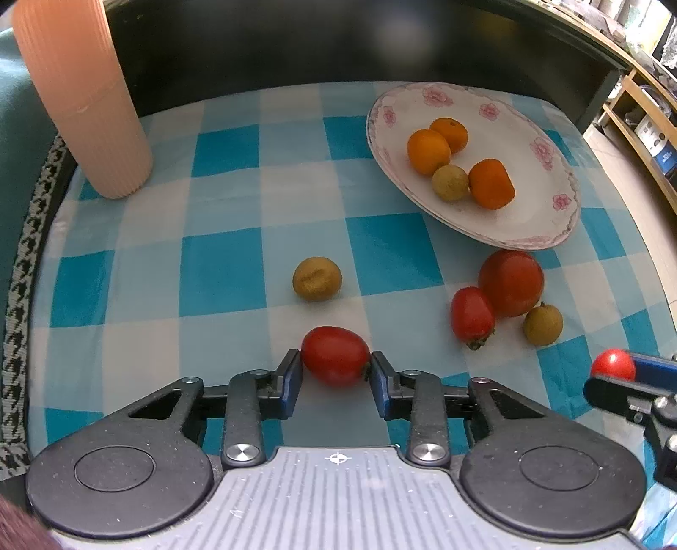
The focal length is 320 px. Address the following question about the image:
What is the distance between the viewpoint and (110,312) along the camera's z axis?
16.9cm

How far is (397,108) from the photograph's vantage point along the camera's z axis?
23.2 cm

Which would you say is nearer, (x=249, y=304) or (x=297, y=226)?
(x=249, y=304)

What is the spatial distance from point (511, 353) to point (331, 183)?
172mm

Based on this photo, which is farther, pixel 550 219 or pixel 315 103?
pixel 315 103

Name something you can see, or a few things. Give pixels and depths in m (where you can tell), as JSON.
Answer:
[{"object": "small tomato", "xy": [472, 318], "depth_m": 0.166}, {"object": "brown longan", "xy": [316, 279], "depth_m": 0.170}, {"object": "big tomato", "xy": [511, 282], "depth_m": 0.165}, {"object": "ribbed pink cup", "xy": [81, 93]}, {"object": "oval tomato", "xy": [335, 355], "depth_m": 0.140}, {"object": "plate", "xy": [529, 224], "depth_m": 0.208}]

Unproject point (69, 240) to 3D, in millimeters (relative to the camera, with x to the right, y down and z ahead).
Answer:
(-215, -37, 183)

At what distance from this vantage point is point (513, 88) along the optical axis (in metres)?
0.281

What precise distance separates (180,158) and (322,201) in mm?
132

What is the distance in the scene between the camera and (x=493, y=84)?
278 millimetres

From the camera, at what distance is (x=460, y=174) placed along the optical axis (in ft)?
0.644

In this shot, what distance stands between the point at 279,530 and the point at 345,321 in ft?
0.472

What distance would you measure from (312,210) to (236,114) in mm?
138

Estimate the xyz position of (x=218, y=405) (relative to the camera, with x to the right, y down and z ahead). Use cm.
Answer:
(-3.9, 3.9, 9.4)

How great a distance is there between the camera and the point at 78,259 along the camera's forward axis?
0.588 ft

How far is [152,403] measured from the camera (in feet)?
0.257

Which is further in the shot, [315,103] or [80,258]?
[315,103]

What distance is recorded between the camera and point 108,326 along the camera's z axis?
165mm
